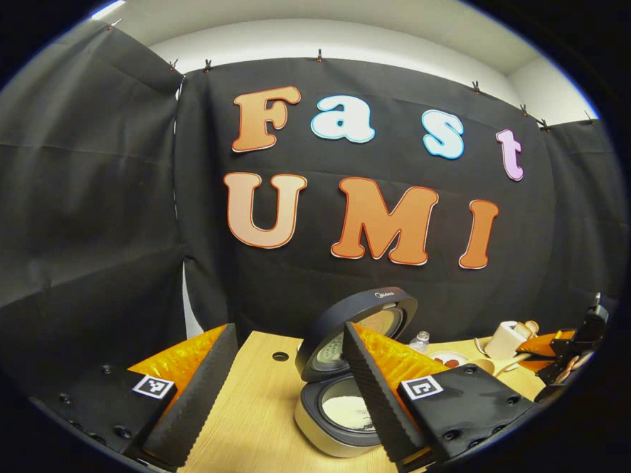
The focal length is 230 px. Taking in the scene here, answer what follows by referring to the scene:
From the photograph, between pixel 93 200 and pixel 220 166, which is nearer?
pixel 93 200

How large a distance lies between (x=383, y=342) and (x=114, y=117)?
0.930 metres

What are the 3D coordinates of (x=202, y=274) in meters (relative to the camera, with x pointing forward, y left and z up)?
(0.881, 0.483, -0.188)

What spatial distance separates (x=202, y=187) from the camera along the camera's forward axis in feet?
2.736

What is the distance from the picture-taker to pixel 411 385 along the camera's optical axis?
6.8 cm

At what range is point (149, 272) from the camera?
64.4cm

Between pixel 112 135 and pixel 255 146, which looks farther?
pixel 255 146

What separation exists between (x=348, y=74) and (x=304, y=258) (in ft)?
2.888

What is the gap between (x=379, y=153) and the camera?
0.737 metres

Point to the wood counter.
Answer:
(252, 417)

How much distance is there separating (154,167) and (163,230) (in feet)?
0.954

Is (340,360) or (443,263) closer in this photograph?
(340,360)

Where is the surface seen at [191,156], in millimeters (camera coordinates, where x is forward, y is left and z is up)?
(803, 516, 391)

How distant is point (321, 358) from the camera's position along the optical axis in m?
0.334

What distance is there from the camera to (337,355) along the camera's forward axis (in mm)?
356

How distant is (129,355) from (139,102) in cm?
107.6

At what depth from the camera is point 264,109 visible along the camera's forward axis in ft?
2.470

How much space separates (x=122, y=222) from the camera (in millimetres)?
530
